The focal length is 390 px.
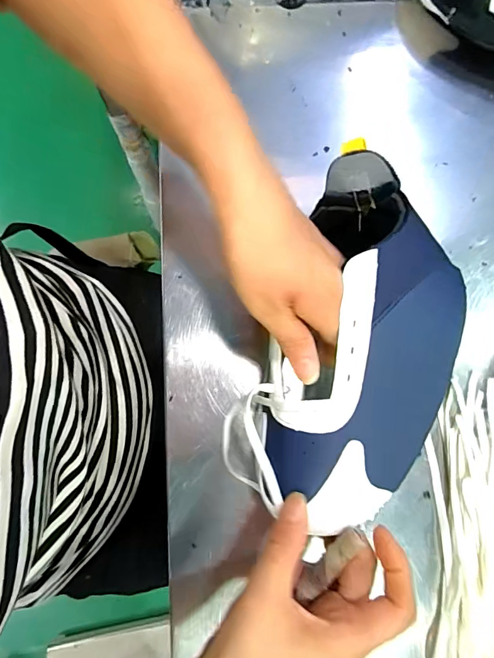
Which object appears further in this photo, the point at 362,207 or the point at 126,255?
the point at 126,255

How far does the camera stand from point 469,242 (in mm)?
357

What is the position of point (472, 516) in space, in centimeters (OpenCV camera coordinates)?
(17.5, 14.5, 30.7)

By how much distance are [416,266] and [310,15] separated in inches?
12.75

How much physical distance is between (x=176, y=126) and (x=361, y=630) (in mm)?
277

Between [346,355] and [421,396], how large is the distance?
54 millimetres

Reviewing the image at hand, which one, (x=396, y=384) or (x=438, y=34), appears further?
(x=438, y=34)

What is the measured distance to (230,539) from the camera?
31.7cm

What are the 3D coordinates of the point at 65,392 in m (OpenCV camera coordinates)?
(-0.102, 0.036, 0.222)

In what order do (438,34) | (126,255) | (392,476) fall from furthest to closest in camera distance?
(126,255)
(438,34)
(392,476)

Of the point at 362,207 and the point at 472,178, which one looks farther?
the point at 472,178

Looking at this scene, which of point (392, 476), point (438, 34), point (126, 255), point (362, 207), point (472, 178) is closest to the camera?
point (392, 476)

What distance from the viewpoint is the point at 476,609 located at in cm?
29.9

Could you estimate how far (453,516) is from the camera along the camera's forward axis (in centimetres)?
30.8

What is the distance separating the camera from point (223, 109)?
195mm

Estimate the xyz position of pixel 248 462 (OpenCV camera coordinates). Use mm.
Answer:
(1, 110, 324)

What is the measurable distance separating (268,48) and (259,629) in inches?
18.69

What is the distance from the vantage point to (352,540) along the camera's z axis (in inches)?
9.42

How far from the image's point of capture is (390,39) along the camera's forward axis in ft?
1.314

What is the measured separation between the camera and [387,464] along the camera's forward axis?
24.3 centimetres

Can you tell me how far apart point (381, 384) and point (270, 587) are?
0.429 ft

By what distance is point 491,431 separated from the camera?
321 millimetres

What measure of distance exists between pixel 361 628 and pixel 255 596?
0.188 feet
